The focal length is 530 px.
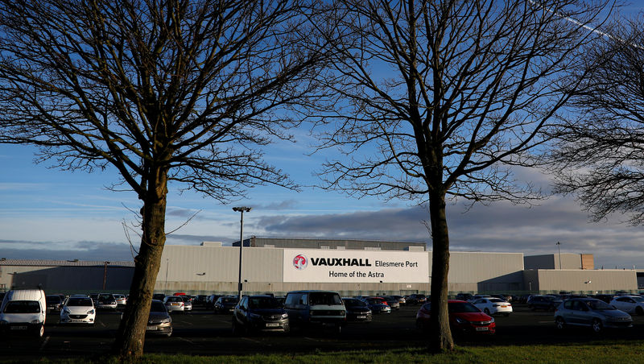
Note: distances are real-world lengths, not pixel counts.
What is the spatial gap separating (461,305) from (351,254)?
53771 millimetres

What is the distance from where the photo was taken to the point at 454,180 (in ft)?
46.5

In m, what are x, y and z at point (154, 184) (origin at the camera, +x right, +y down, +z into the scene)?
(-3.53, 0.06, 11.14)

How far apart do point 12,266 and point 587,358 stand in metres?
83.2

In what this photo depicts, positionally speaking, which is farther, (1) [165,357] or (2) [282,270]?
(2) [282,270]

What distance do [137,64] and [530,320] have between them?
31927 millimetres

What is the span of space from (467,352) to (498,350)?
5.20 feet

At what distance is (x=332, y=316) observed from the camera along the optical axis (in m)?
22.2

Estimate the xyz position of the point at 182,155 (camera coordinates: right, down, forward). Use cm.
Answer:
(-298, -56, 1127)

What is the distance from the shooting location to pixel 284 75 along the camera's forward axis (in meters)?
10.9

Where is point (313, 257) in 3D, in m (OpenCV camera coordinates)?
(-1.17, 10.44, 73.38)

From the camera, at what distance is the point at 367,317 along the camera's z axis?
101ft

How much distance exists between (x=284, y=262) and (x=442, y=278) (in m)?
59.4

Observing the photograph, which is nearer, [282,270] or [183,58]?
[183,58]

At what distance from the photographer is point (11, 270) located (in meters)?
78.1

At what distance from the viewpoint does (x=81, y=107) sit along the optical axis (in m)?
10.2

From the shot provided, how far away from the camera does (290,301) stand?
954 inches

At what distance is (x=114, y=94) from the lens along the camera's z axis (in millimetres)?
10156

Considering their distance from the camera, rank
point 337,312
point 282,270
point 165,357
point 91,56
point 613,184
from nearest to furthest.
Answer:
point 91,56
point 165,357
point 613,184
point 337,312
point 282,270

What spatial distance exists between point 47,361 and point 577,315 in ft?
73.7

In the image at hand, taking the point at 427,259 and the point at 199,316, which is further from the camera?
the point at 427,259

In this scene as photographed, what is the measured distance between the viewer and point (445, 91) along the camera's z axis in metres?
13.9

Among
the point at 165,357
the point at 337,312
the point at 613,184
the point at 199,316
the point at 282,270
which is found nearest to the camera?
the point at 165,357
